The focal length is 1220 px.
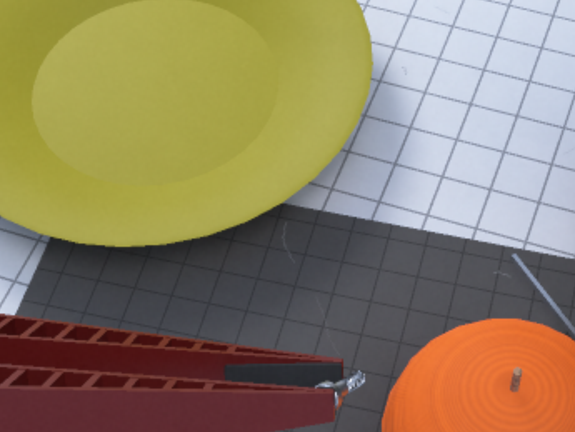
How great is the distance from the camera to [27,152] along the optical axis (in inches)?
18.86

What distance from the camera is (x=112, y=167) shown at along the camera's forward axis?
1.566 feet

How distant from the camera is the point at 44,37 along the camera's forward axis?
0.516 metres

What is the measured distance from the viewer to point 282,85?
1.625 ft

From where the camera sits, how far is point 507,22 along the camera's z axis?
51.7 cm

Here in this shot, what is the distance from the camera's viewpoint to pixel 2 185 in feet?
1.512
